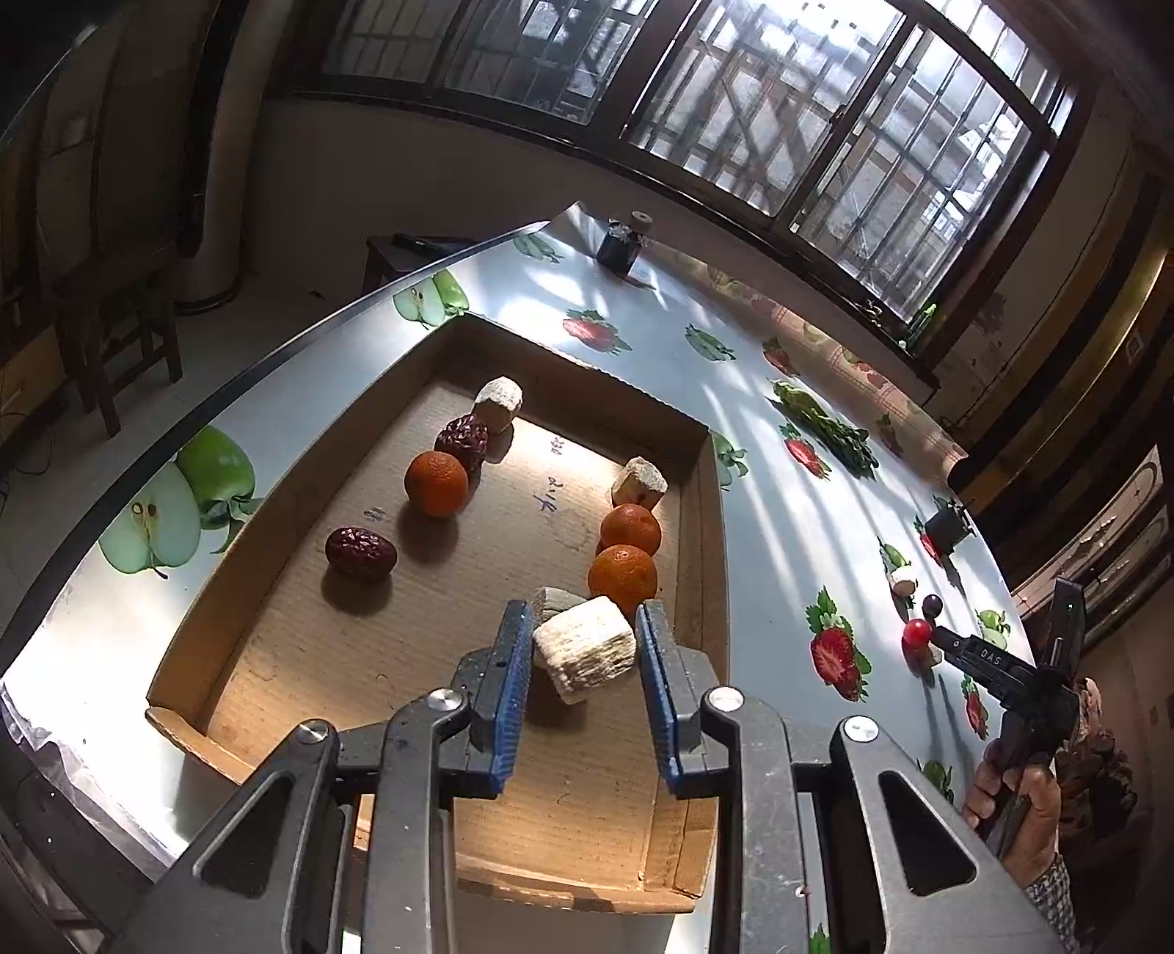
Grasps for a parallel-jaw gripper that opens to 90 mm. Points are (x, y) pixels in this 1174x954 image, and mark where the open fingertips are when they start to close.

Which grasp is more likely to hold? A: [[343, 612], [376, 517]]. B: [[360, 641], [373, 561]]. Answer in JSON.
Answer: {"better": "A", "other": "finger_hits_object"}

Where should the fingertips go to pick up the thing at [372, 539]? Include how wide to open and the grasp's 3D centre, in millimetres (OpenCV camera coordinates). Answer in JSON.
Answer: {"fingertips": [[349, 600], [371, 528]], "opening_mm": 39, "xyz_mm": [-100, 30, 181]}

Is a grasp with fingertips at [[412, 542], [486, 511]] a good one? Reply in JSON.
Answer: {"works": false, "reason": "slips"}

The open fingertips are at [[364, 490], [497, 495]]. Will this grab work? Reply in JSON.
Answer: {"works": true}

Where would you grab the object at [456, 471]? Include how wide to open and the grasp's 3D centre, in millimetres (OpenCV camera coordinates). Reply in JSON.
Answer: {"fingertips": [[371, 478], [495, 514]], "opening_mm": 67, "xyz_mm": [-76, 1, 218]}

